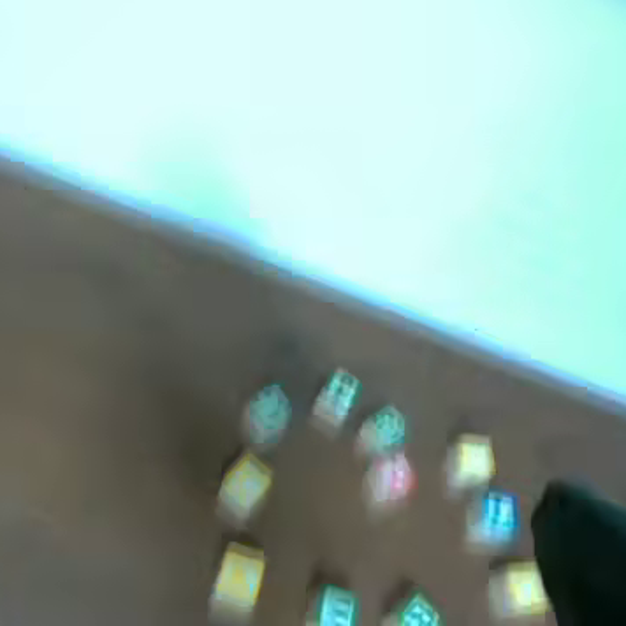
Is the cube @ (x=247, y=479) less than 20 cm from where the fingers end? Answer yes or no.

No.

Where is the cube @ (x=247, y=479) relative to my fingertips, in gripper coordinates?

Left by 0.6 cm, down by 25.3 cm, forward by 28.4 cm.

